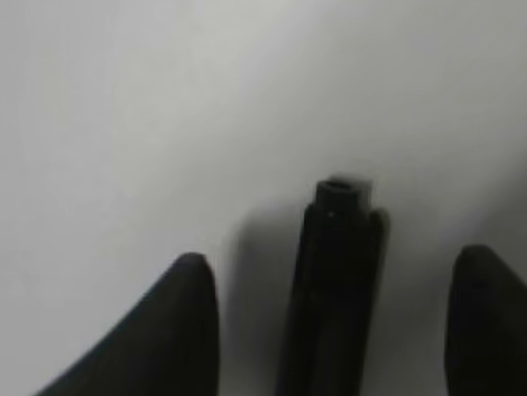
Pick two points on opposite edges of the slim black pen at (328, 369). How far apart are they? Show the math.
True span ~ 1.5 cm
Edges: (280, 361), (361, 375)
Span in the image = sqrt((361 - 280)**2 + (375 - 361)**2) = 82 px
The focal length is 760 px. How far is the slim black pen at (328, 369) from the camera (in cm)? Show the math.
Depth = focal length * true span / span in the image = 760 * 1.5 / 82 = 13.9 cm
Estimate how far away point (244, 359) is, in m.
0.140
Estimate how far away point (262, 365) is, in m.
0.140
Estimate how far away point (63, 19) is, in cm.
13.3
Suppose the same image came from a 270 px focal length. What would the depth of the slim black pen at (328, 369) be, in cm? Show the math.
Depth = focal length * true span / span in the image = 270 * 1.5 / 82 = 4.9 cm
